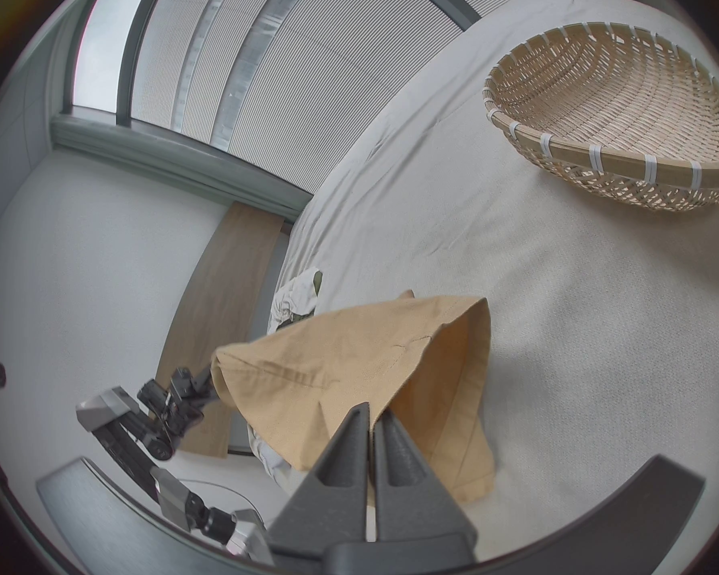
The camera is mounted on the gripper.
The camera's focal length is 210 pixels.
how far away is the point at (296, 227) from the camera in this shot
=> 131.7 cm or so.
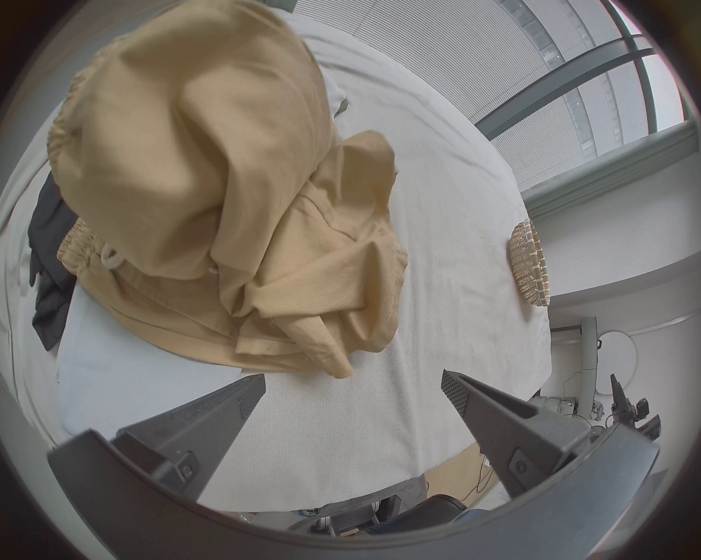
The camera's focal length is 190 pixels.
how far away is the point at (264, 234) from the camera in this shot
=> 8.1 cm or so.
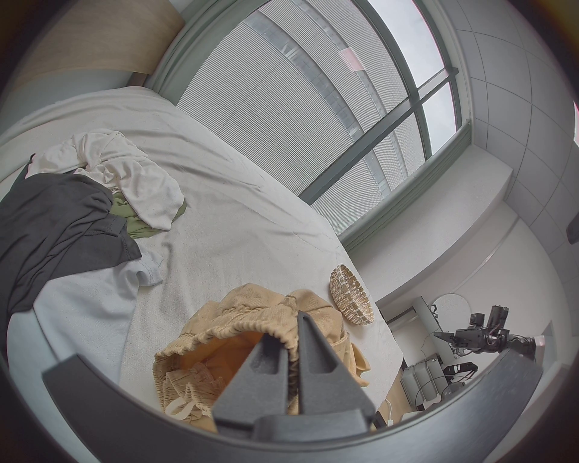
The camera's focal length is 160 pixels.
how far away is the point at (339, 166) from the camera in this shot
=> 136.3 cm or so.
